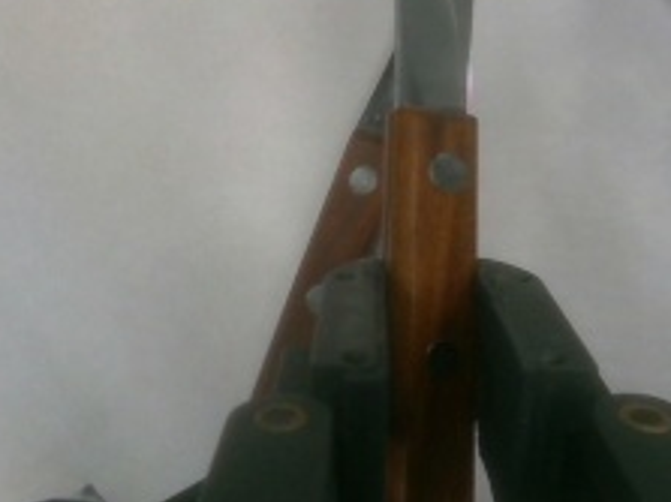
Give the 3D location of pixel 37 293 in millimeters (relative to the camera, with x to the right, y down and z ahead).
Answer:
(-70, 10, 157)

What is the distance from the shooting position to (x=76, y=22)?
0.536 ft

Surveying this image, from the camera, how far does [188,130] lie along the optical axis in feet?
0.514

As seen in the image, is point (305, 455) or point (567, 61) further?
point (567, 61)

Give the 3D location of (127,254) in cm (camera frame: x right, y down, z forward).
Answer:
(-4.8, 0.1, 15.6)

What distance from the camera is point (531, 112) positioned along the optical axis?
14.7cm

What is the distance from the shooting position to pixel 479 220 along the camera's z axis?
0.146 metres

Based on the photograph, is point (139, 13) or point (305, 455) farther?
point (139, 13)

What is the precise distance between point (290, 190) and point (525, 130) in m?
0.055

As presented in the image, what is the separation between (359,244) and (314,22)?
58 mm

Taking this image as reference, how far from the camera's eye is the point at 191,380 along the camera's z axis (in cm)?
15.0

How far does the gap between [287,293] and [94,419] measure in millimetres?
53

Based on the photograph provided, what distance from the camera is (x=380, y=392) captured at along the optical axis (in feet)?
0.224

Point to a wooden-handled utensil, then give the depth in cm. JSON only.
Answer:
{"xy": [431, 284], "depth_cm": 8.1}

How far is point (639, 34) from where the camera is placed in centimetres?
14.5

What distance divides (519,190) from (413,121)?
7.2 centimetres

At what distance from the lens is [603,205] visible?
0.142 meters
